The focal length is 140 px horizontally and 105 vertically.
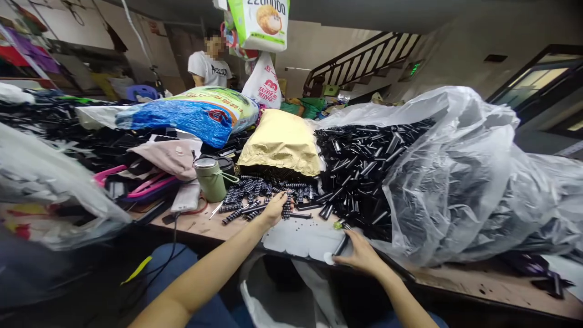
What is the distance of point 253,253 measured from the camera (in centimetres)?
51.4

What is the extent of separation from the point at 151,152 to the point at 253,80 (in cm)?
102.5

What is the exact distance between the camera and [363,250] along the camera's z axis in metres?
0.370

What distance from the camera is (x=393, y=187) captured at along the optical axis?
448mm

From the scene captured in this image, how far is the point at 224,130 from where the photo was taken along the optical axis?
681 mm

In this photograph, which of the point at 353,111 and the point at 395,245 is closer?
the point at 395,245

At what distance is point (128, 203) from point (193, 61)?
1606 millimetres

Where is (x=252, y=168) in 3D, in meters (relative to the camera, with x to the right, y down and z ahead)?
(-0.172, 0.040, 0.687)

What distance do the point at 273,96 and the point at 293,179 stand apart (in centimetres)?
99.1

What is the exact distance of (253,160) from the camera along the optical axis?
578 mm

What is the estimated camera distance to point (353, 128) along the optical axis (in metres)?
0.762

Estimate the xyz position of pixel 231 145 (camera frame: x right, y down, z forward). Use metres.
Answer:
(-0.304, -0.114, 0.761)

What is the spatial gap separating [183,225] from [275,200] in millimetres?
324

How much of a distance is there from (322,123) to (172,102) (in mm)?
847

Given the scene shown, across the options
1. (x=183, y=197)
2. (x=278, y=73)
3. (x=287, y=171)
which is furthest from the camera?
(x=278, y=73)

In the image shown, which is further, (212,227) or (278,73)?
(278,73)

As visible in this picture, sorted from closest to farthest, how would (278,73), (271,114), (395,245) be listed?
(395,245) < (271,114) < (278,73)

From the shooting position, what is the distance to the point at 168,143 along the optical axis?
473 millimetres

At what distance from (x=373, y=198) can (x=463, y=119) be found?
1.394 ft

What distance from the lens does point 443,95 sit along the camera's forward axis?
439mm

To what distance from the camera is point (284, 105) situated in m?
2.396

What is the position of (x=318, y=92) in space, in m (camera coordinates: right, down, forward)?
(0.612, -1.895, 2.939)

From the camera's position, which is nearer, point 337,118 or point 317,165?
point 317,165
